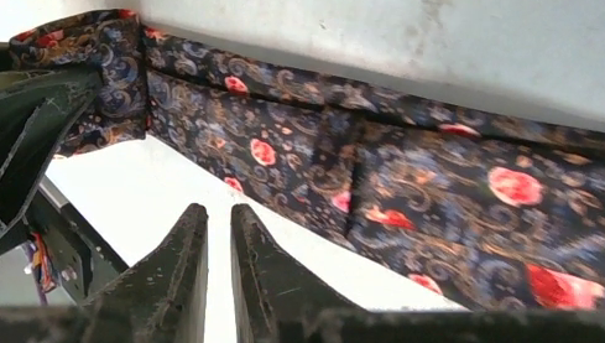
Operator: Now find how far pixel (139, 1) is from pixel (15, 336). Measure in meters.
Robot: Approximately 0.215 m.
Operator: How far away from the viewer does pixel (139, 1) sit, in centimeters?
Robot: Approximately 22.6 cm.
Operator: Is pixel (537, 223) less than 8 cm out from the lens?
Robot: No.
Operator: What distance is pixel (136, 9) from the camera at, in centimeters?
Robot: Approximately 23.0 cm.
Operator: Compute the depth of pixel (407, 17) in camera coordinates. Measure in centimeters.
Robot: Approximately 15.3 cm.
